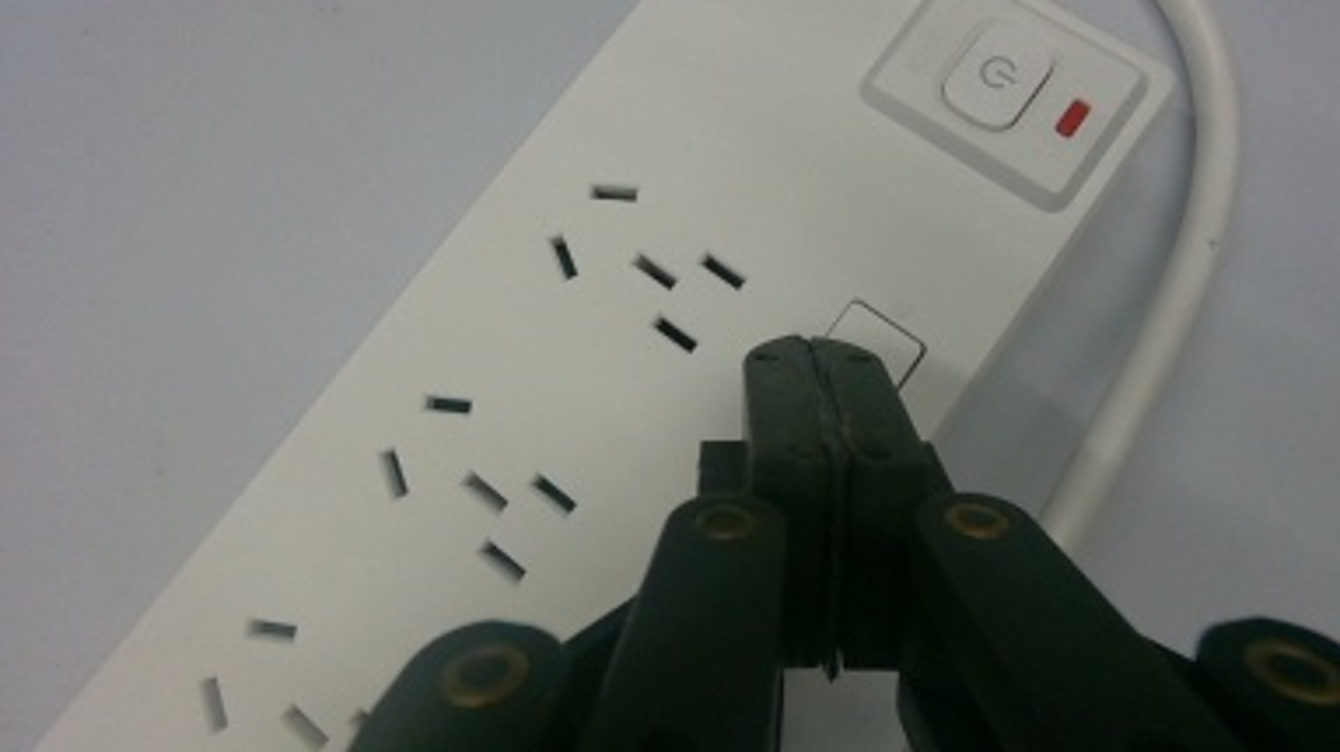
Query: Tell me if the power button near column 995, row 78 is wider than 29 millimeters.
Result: No.
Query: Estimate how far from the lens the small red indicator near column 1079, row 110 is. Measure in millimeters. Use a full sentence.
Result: The camera sees the small red indicator near column 1079, row 110 at a depth of 120 millimeters.
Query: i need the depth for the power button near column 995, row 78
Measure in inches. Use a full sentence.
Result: The power button near column 995, row 78 lies at roughly 4.8 inches from the camera.
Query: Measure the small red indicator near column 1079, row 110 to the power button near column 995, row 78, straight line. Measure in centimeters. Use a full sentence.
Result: Going straight from the small red indicator near column 1079, row 110 to the power button near column 995, row 78 covers 1.4 centimeters.
